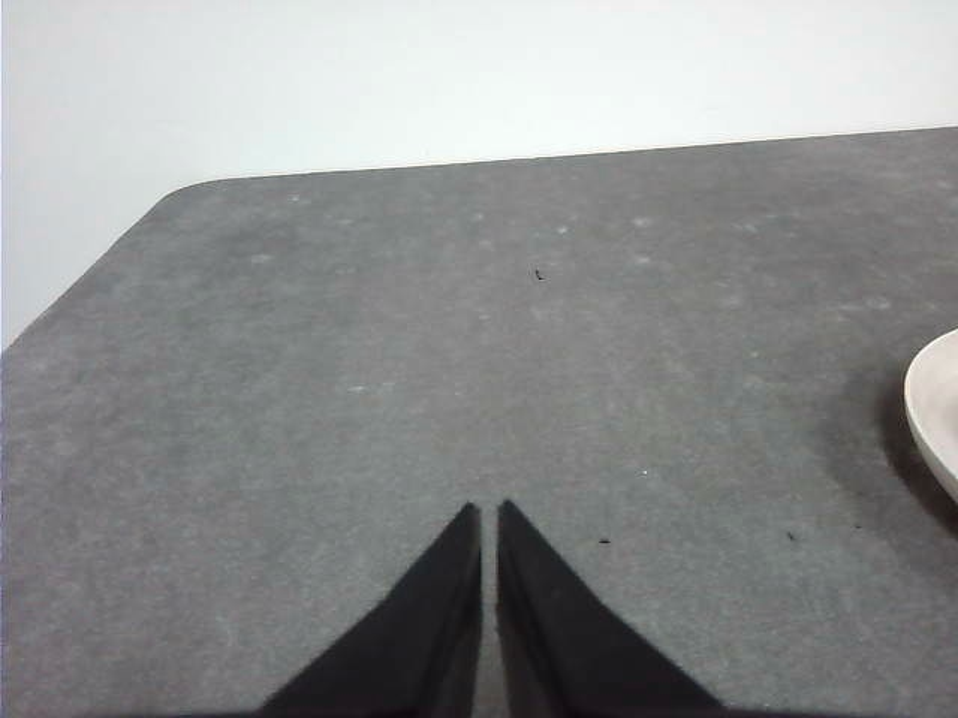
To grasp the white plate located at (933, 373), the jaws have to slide right.
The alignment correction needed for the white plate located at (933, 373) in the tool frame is 202 millimetres to the right and 44 millimetres down.
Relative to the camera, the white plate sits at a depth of 313 millimetres.
